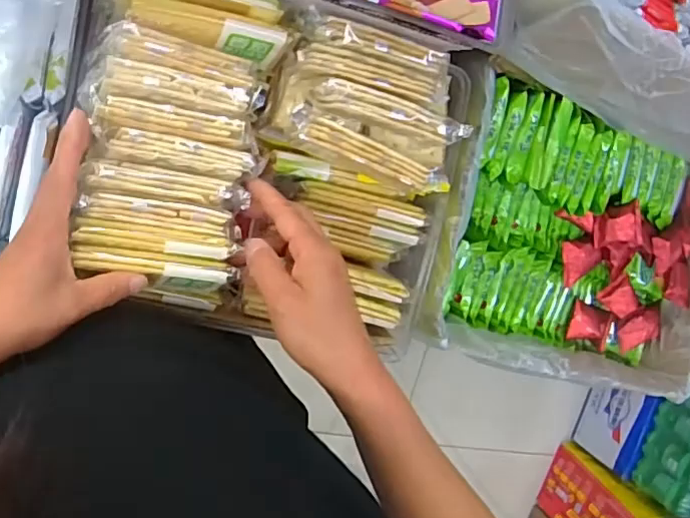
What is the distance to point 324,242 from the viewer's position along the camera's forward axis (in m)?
0.39

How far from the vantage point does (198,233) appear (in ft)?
1.30

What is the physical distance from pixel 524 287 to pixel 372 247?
0.26 meters

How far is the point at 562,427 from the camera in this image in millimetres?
1824

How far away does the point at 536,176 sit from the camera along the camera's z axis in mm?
543

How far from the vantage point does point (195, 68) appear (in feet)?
1.26

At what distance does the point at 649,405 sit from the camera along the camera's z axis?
1616 millimetres

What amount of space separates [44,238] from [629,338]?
0.70 metres

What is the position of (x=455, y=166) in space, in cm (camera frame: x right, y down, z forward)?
(9.6, -7.6, 50.9)

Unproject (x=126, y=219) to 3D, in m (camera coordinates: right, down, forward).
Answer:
(-0.139, -0.027, 0.377)

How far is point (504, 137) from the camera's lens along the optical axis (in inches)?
21.11

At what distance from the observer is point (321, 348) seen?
0.37m

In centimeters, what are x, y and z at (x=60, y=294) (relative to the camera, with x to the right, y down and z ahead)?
(-16.7, 2.0, 33.6)

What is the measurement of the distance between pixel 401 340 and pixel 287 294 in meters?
0.17

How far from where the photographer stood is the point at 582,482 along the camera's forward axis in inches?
67.20
